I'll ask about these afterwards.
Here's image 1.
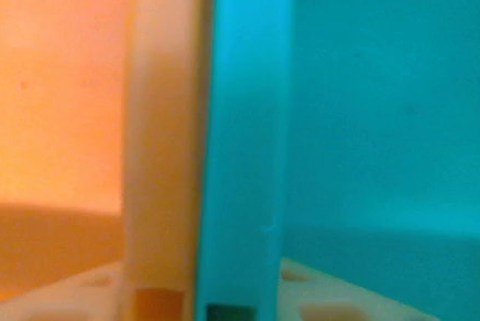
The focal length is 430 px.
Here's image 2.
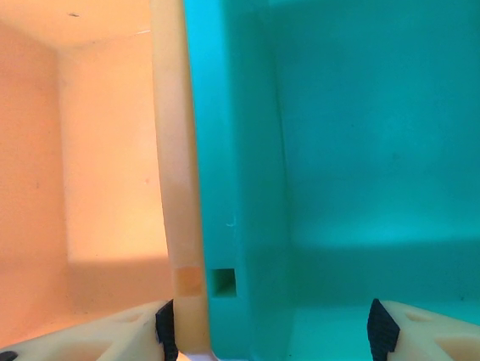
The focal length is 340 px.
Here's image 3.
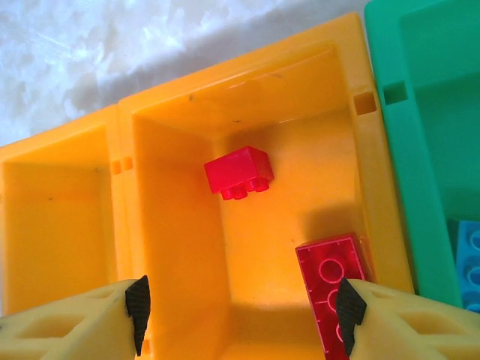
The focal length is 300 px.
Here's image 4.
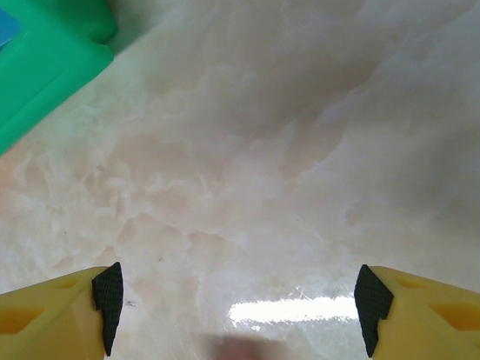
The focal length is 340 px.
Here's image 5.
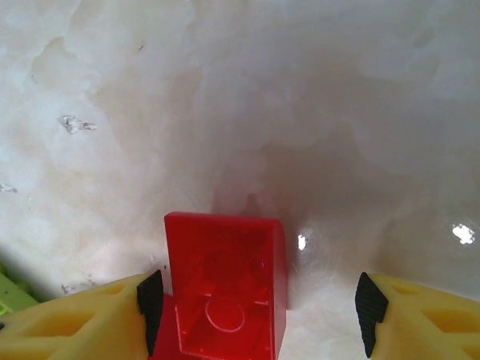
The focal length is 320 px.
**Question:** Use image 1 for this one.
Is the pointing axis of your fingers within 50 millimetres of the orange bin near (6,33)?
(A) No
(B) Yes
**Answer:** A

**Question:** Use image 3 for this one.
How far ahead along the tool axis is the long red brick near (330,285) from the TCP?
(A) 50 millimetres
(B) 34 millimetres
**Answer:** A

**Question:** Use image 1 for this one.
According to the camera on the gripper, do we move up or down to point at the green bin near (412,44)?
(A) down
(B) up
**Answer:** B

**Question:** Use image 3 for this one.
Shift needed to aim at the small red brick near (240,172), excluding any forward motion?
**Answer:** 0 millimetres to the left and 3 millimetres up

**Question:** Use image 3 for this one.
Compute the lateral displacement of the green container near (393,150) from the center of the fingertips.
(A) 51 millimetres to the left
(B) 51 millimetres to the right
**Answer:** B

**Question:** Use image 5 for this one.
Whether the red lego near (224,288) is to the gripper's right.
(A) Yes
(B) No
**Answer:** B

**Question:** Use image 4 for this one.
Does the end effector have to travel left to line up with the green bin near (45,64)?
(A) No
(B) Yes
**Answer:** B

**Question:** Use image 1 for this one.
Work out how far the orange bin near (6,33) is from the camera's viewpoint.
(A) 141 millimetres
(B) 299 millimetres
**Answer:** A

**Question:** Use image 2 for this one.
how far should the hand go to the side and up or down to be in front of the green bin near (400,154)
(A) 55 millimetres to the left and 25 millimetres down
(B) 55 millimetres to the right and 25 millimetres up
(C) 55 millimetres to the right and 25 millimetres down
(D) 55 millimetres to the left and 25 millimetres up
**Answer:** B

